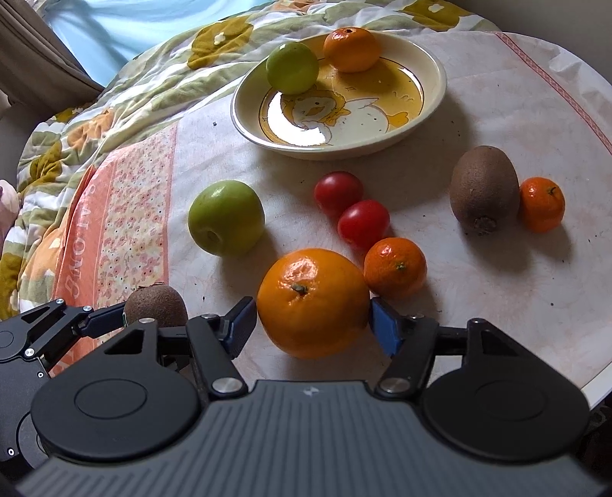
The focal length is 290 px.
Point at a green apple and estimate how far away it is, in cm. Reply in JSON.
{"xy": [226, 220], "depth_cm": 17.9}
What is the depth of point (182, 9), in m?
0.971
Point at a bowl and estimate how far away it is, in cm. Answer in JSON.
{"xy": [354, 114], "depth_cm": 23.7}
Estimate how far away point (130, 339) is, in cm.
7.3
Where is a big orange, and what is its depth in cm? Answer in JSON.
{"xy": [313, 297], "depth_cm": 11.9}
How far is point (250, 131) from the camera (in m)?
0.226
